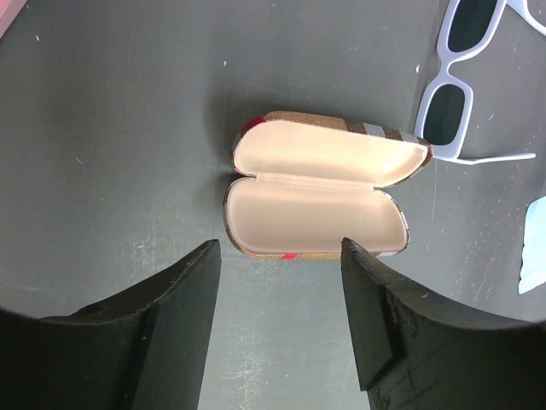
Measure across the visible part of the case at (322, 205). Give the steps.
Real size ≈ 9.9 cm
Endpoints: (314, 258), (338, 118)
Apparent size = √((338 - 314)² + (258 - 118)²) = 142 px
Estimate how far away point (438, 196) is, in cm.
33.9
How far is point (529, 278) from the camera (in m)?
0.456
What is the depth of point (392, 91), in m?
0.281
